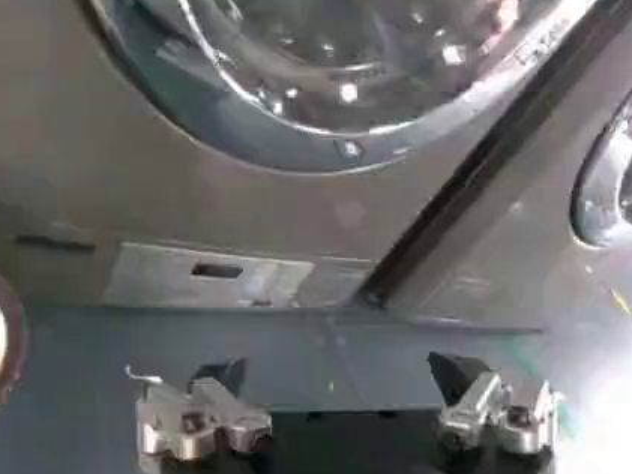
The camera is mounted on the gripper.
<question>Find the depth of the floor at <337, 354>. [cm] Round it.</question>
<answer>83 centimetres.</answer>
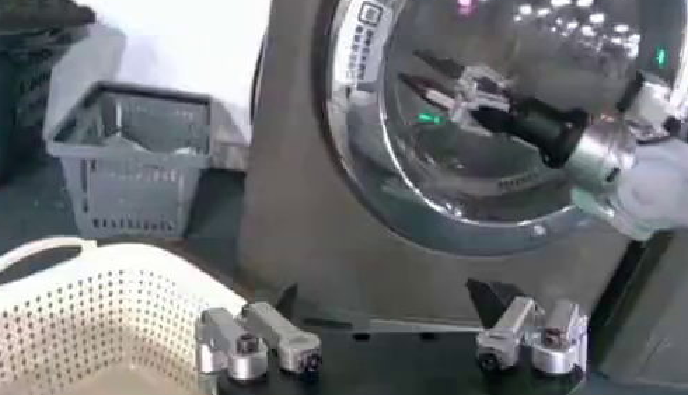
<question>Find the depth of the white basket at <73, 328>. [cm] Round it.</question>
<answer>64 centimetres.</answer>
